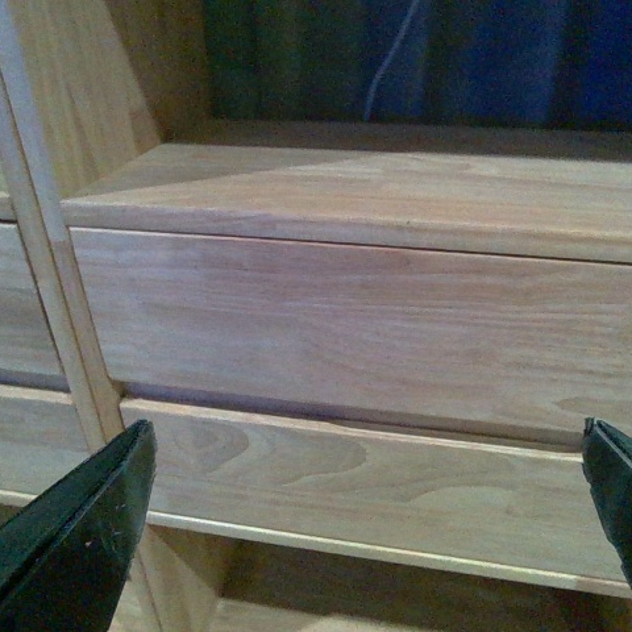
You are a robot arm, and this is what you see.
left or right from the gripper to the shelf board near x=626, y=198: Right.
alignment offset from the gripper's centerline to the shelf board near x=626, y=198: Right 197 millimeters / down 34 millimeters.
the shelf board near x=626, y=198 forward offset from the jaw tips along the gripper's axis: 272 millimeters.
